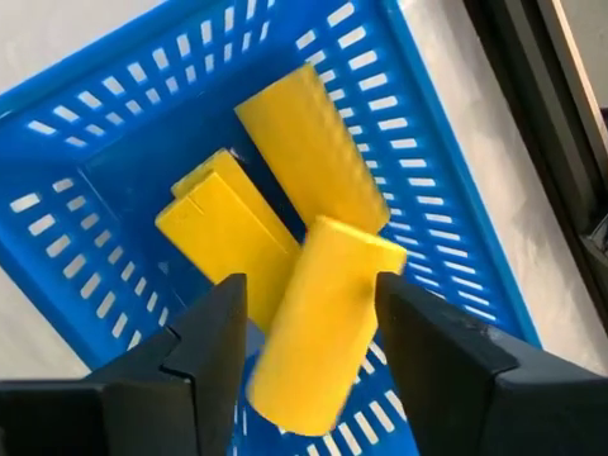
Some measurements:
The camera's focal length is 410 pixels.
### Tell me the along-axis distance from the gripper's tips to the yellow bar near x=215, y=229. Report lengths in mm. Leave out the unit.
20

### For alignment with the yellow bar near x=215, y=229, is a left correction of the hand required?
yes

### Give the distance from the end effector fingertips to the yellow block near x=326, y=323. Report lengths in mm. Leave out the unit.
9

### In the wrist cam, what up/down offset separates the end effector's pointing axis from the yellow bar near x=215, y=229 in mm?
10 up

